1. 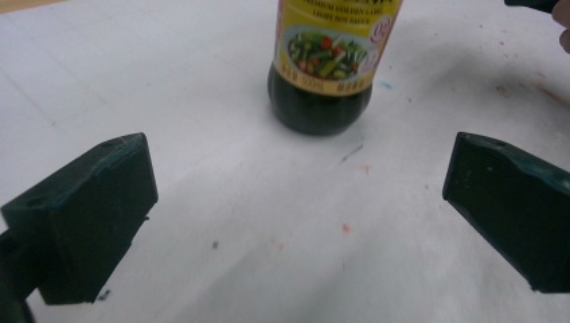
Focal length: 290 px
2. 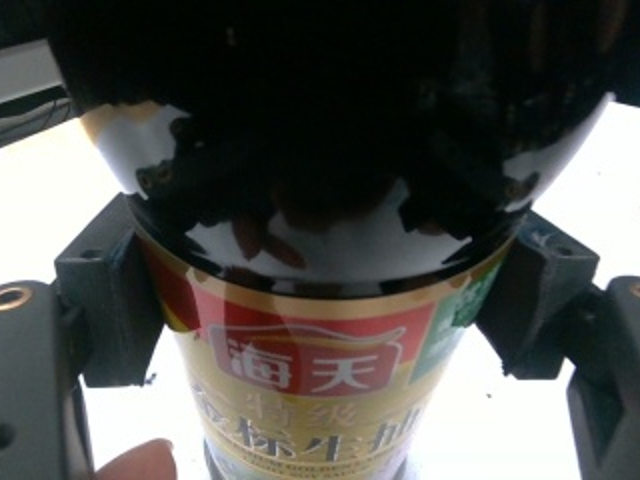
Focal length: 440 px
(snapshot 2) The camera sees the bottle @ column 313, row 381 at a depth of 0.077 m.
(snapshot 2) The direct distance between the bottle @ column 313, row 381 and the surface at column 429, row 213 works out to 0.038 m.
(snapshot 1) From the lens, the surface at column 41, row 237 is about 0.053 m away.
